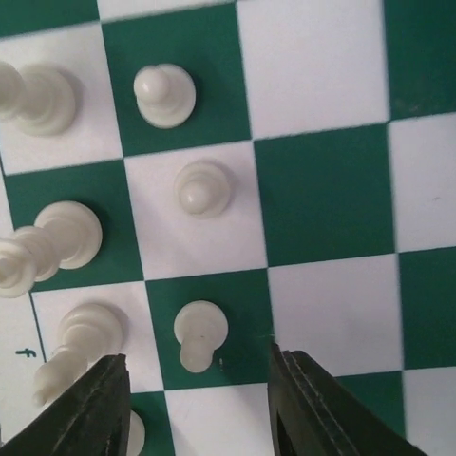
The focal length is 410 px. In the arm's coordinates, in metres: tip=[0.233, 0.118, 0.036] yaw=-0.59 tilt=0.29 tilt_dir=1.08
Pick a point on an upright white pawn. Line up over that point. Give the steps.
Upright white pawn: pixel (200, 332)
Spot straight below the gripper: (209, 346)
Error right in the picture ≈ -0.003 m
Error up in the picture ≈ 0.002 m
Picture right, in the arm's axes = (cos(yaw), sin(yaw)) = (cos(-0.59), sin(-0.59)) = (0.831, -0.556)
Picture up, in the arm's axes = (-sin(yaw), cos(yaw)) = (0.556, 0.831)
Move = error right · picture right + error up · picture up = -0.003 · (0.831, -0.556) + 0.002 · (0.556, 0.831) = (-0.001, 0.003) m
Goal = tip + move = (0.233, 0.118) + (-0.001, 0.003) = (0.232, 0.121) m
Distance to move = √((-0.001)² + 0.003²) = 0.003 m
Already lined up (within 0.02 m)? 0.003 < 0.02, so yes
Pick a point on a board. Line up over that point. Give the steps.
Board: pixel (326, 190)
Spot straight below the gripper: (209, 346)
Error right in the picture ≈ 0.033 m
Error up in the picture ≈ 0.042 m
Picture right, in the arm's axes = (cos(yaw), sin(yaw)) = (cos(-0.59), sin(-0.59)) = (0.831, -0.556)
Picture up, in the arm's axes = (-sin(yaw), cos(yaw)) = (0.556, 0.831)
Move = error right · picture right + error up · picture up = 0.033 · (0.831, -0.556) + 0.042 · (0.556, 0.831) = (0.051, 0.017) m
Goal = tip + move = (0.233, 0.118) + (0.051, 0.017) = (0.284, 0.135) m
Distance to move = √(0.051² + 0.017²) = 0.054 m
Already lined up (within 0.02 m)? 0.054 ≥ 0.02, so no
